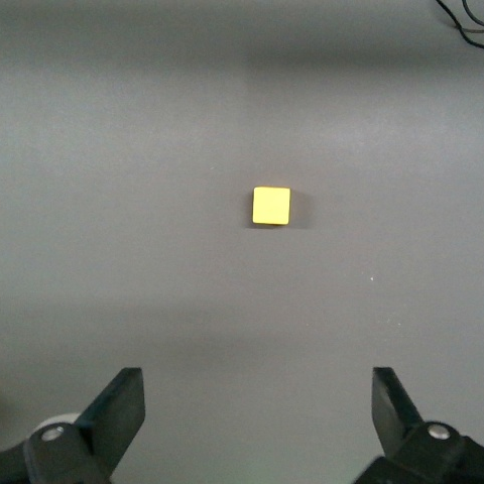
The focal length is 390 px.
- How wide is the small bright yellow cube seen at (x=271, y=201), for grasping purposes, in m? A rough figure will do. Digits only.
= 0.05
- What's the distance to the small bright yellow cube seen at (x=271, y=201) from the camera position, in m? A rough figure will do. Digits only.
= 0.55
